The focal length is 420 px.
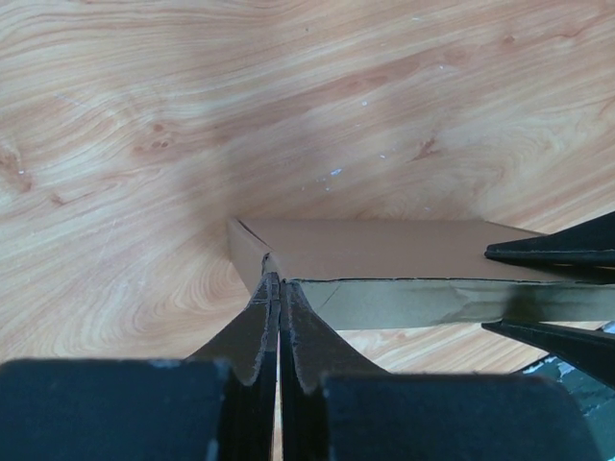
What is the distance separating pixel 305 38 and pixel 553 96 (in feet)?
0.70

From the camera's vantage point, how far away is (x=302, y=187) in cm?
29.6

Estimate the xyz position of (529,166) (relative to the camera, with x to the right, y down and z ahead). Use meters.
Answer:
(0.181, -0.052, 0.348)

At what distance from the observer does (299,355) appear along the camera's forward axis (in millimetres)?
79

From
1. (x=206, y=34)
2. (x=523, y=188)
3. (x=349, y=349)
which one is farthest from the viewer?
(x=523, y=188)

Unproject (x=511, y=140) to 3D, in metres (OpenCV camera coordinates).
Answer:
(0.163, -0.072, 0.341)

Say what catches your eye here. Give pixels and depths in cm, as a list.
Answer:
- box (388,252): 20.8 cm

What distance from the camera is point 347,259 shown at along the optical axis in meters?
0.18

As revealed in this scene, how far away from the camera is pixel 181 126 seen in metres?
0.27

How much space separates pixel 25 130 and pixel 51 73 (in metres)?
0.04

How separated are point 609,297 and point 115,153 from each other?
0.921ft

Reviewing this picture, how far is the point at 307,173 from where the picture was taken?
297 millimetres

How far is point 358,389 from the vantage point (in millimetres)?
32

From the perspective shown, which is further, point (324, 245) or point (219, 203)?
point (219, 203)

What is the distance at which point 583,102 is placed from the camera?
1.174 feet

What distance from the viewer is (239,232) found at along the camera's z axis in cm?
24.5

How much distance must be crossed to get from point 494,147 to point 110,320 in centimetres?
31.3

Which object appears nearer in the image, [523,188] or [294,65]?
[294,65]
